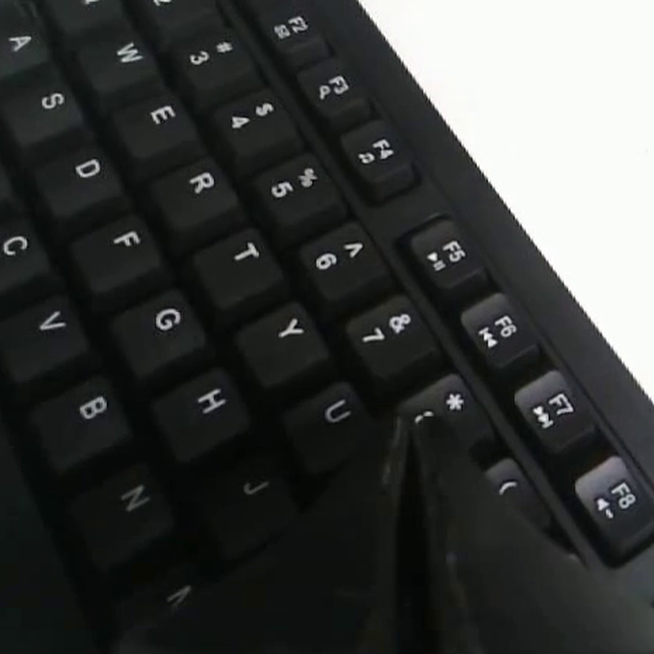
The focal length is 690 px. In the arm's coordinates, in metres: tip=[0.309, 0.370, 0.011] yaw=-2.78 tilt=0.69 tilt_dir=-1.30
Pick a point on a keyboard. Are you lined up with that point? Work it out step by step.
Keyboard: at (163, 210)
Where the gripper would land, going straight down: (405, 506)
Gap right in the picture ≈ -0.050 m
Gap up in the picture ≈ 0.057 m
Picture right, in the arm's axes = (cos(yaw), sin(yaw)) = (cos(-2.78), sin(-2.78)) = (-0.935, -0.354)
Picture up, in the arm's axes = (-sin(yaw), cos(yaw)) = (0.354, -0.935)
Move = gap right × picture right + gap up × picture up = -0.050 × (-0.935, -0.354) + 0.057 × (0.354, -0.935) = (0.067, -0.036) m
Target = tip + move = (0.309, 0.370) + (0.067, -0.036) = (0.376, 0.334) m
Length of the move = √(0.067² + (-0.036)²) = 0.076 m
Lined up (within 0.02 m)? 0.076 ≥ 0.02, so no
